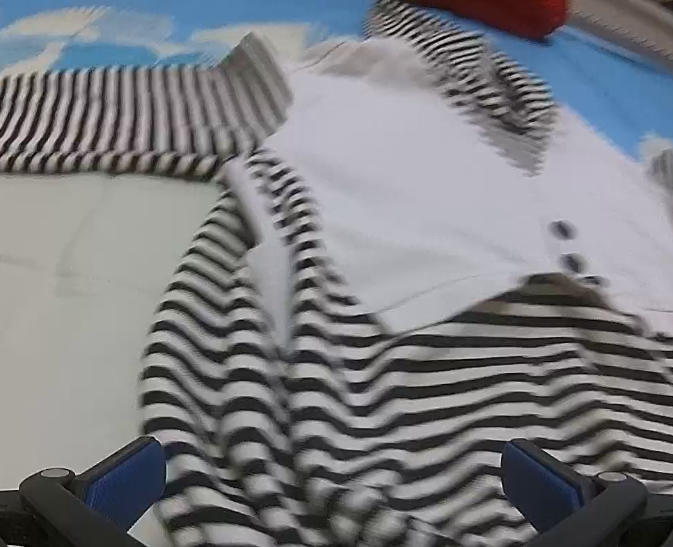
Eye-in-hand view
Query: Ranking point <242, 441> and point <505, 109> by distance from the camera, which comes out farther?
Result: Point <505, 109>.
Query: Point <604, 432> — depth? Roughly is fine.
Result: Roughly 0.26 m.
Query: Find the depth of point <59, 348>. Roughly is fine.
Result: Roughly 0.26 m.
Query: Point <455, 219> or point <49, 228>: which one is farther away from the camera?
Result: Point <455, 219>.
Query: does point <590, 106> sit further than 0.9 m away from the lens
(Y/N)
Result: N.
